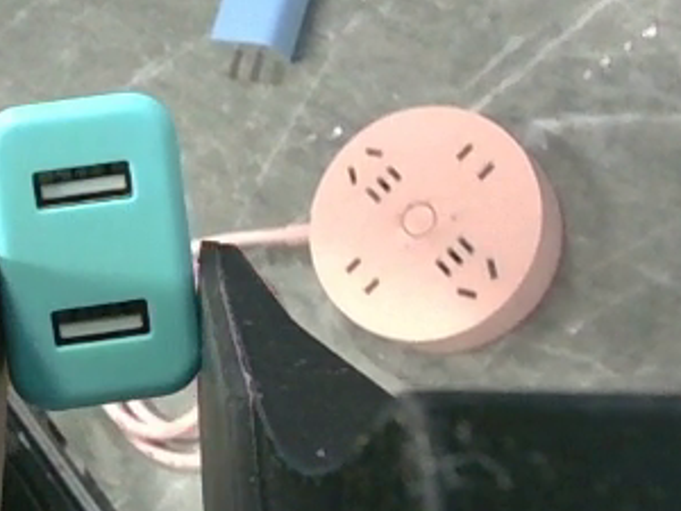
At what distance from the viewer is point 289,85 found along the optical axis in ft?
1.65

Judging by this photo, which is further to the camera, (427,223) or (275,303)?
(427,223)

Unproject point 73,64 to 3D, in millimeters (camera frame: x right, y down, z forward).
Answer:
(-162, -115, 576)

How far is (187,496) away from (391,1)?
0.26 m

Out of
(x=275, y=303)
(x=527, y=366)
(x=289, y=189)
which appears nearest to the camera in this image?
(x=275, y=303)

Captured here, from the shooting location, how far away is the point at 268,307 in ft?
0.37

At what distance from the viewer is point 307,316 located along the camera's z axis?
1.536 ft

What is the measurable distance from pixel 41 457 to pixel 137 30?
0.24 metres

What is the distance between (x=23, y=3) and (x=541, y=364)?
0.40 meters

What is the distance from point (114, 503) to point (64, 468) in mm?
34

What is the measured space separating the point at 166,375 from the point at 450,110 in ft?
1.04

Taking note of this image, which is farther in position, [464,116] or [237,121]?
[237,121]

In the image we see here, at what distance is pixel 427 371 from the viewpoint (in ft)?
1.43

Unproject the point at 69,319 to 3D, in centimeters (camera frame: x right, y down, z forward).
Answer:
(-3.5, 0.8, 12.5)

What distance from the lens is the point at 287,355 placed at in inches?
3.91

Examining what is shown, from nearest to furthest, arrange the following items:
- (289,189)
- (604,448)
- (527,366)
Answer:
(604,448) → (527,366) → (289,189)

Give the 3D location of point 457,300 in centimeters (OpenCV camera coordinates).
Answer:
(4.4, 1.7, 40.8)

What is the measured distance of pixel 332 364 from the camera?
98 mm

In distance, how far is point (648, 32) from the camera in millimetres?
431

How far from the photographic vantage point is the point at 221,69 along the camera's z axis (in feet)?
1.72

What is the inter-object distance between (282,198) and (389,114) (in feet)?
0.22

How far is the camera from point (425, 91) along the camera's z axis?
468 mm

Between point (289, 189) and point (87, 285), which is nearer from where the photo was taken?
point (87, 285)
